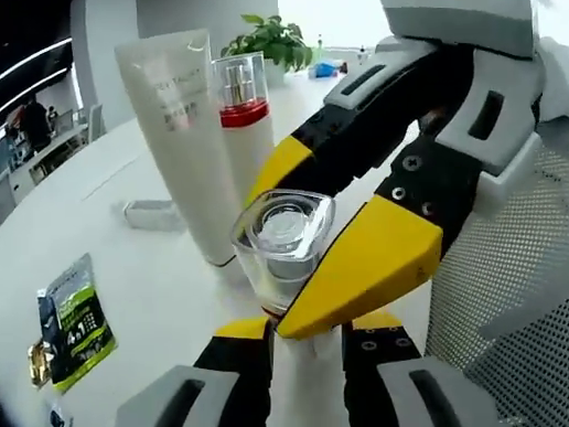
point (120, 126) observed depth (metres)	0.82
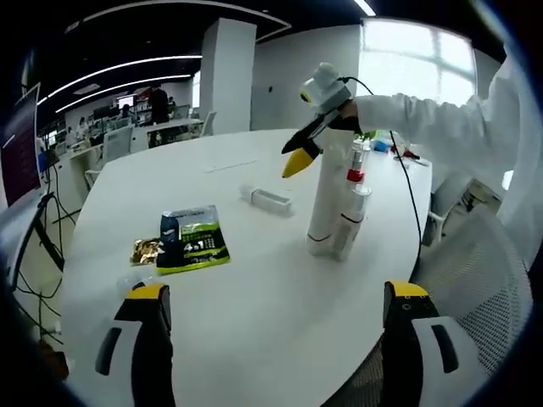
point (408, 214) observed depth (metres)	0.40
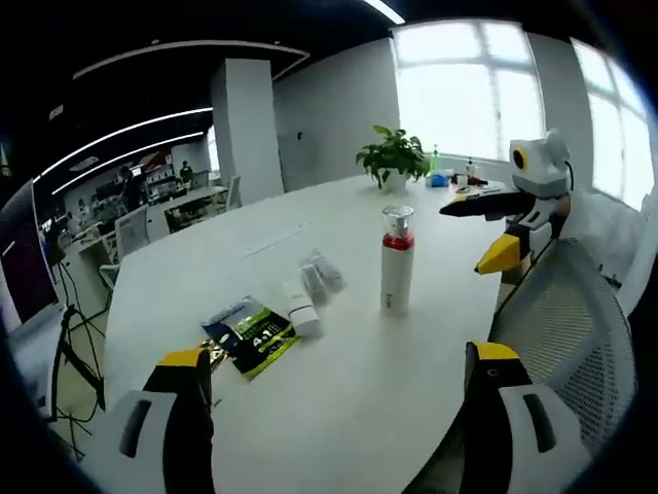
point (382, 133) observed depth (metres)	1.09
